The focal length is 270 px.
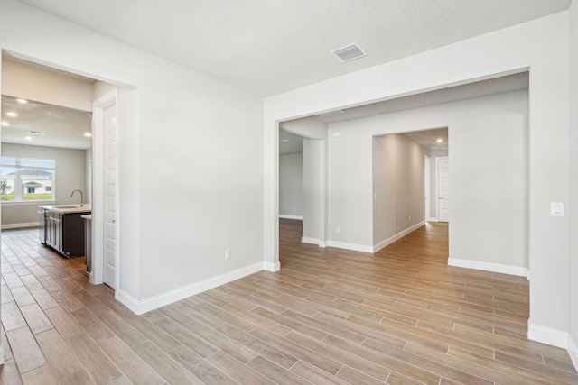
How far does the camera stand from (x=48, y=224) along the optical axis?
222 inches

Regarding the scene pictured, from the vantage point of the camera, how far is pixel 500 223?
4156 mm

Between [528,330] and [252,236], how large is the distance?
3246 millimetres

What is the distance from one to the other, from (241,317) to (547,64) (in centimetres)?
356

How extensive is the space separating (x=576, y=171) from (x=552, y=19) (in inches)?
51.6

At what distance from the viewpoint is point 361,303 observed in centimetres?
304

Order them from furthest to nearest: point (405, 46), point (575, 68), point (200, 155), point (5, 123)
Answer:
point (5, 123)
point (200, 155)
point (405, 46)
point (575, 68)

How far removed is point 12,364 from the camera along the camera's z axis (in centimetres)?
199

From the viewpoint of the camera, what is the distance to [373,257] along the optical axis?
5.00 m

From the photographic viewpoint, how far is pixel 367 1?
6.76ft

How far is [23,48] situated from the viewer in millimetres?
2061

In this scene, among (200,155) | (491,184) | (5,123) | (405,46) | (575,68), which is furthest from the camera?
(5,123)

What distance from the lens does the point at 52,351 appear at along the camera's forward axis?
2150 mm

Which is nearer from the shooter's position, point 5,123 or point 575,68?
point 575,68

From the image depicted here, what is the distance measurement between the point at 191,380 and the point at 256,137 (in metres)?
3.16

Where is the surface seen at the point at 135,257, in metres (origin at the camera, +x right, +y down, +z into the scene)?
(-1.62, 0.69, 2.82)

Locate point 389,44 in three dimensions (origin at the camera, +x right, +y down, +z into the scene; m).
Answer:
(1.00, -1.48, 2.66)

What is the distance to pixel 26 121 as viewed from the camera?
5605 mm

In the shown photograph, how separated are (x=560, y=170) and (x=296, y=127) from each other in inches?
145

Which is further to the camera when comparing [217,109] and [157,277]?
[217,109]

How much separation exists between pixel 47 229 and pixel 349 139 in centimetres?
674

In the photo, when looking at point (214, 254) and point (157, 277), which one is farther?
point (214, 254)

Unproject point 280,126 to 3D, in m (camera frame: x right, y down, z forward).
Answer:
(-0.15, -1.18, 4.78)
